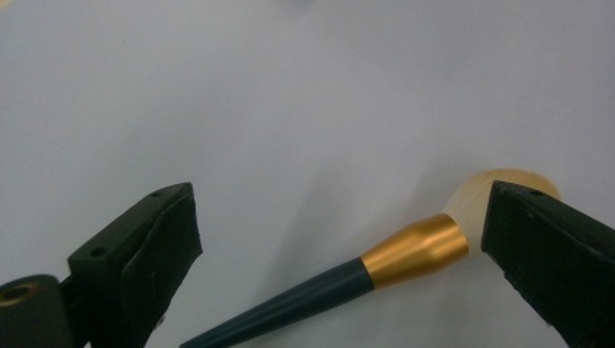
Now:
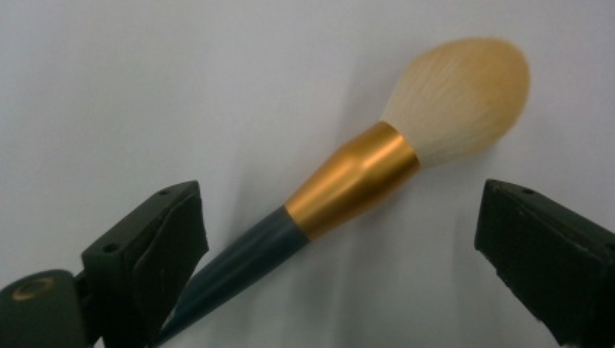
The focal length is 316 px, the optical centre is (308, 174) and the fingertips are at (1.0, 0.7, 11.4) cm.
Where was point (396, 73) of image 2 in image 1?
[457, 180]
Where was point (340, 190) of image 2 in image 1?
[407, 254]
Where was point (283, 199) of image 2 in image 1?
[360, 252]
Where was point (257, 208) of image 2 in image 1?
[333, 255]
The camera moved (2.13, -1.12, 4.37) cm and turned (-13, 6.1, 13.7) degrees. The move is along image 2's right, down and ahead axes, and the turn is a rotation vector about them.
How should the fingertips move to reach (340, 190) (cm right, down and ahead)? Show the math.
Same point in image 1: (407, 254)
Lens distortion: small
Corrected for the turn = (407, 254) rotated by (13, -6.1, -13.7) degrees = (376, 160)
Shift in x = 376 − 340 = 36 px
Pixels from centre = 376 − 308 = 68 px
Depth = (focal length × move right − pixels from centre × move ahead) / shift = (316 × 2.13 − 68 × 4.37) / 36 = (673.08 − 297.16) / 36 = 375.92 / 36 = 10.4 cm
Right of the camera = (x − centre x) × depth / focal length = (340 − 308) × 10.4 / 316 = 1.1 cm
Down from the camera = (y − centre y) × depth / focal length = (190 − 174) × 10.4 / 316 = 0.5 cm
From the fingertips = (right, down, depth) − fingertips = (1.1, 0.5, 10.4) − (1.0, 0.7, 11.4) = (0.1, -0.2, -1.0) cm
Between the fingers? yes
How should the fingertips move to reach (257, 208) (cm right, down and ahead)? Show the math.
Same point in image 1: (333, 255)
Lens distortion: small
Corrected for the turn = (333, 255) rotated by (13, -6.1, -13.7) degrees = (309, 178)
Shift in x = 309 − 257 = 52 px
Pixels from centre = 309 − 308 = 1 px
Depth = (focal length × move right − pixels from centre × move ahead) / shift = (316 × 2.13 − 1 × 4.37) / 52 = (673.08 − 4.37) / 52 = 668.71 / 52 = 12.9 cm
Right of the camera = (x − centre x) × depth / focal length = (257 − 308) × 12.9 / 316 = -2.1 cm
Down from the camera = (y − centre y) × depth / focal length = (208 − 174) × 12.9 / 316 = 1.4 cm
From the fingertips = (right, down, depth) − fingertips = (-2.1, 1.4, 12.9) − (1.0, 0.7, 11.4) = (-3.1, 0.7, 1.5) cm
Between the fingers? maybe
